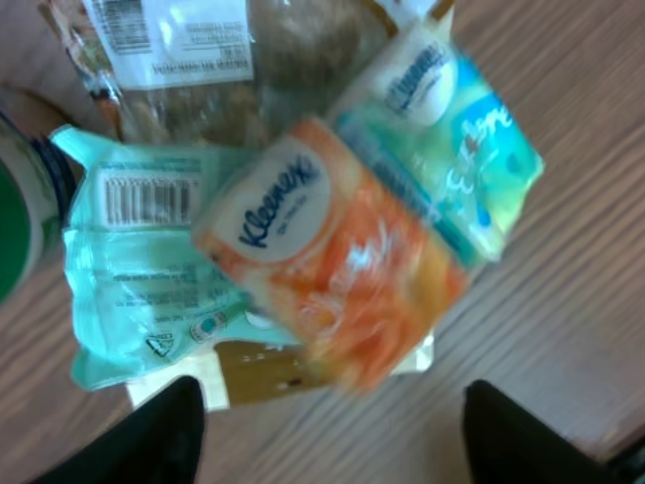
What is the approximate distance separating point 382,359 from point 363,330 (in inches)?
0.51

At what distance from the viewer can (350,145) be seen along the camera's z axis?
0.125 metres

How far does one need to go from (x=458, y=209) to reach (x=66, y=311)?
0.177 meters

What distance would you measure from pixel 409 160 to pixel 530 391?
203 mm

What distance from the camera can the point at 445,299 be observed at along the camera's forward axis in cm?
13.6

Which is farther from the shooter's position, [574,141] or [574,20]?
[574,141]

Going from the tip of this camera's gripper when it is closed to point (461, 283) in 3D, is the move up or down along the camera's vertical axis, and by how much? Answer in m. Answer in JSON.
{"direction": "up", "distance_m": 0.021}

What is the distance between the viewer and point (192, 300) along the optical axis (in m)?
0.140

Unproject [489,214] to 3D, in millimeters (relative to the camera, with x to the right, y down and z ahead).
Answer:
(56, -9, 144)

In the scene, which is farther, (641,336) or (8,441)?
(641,336)

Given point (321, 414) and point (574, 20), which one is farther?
point (321, 414)

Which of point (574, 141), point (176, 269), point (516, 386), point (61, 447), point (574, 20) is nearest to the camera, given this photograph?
point (176, 269)

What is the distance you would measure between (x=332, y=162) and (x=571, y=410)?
25.7cm

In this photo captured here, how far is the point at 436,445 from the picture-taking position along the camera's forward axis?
267 millimetres

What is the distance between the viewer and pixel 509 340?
245 mm

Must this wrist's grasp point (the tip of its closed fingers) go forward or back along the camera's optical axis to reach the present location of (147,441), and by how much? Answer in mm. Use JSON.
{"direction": "back", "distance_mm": 24}

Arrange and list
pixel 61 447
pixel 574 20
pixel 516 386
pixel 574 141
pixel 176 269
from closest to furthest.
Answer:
pixel 176 269 → pixel 574 20 → pixel 574 141 → pixel 61 447 → pixel 516 386

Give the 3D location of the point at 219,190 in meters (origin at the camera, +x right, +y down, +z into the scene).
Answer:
(-0.032, -0.016, 0.138)

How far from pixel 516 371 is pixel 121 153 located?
23.8cm

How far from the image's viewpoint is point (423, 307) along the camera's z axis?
5.27 inches

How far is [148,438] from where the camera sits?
0.071 metres

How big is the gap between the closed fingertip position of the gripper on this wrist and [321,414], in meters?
0.163

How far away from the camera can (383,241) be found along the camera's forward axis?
0.125m

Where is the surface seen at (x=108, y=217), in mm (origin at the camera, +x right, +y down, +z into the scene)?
(-64, -7, 132)

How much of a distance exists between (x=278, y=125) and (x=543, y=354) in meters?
0.206

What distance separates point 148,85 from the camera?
142 mm

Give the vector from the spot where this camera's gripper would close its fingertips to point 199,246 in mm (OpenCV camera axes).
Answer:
(-38, -33, 30)
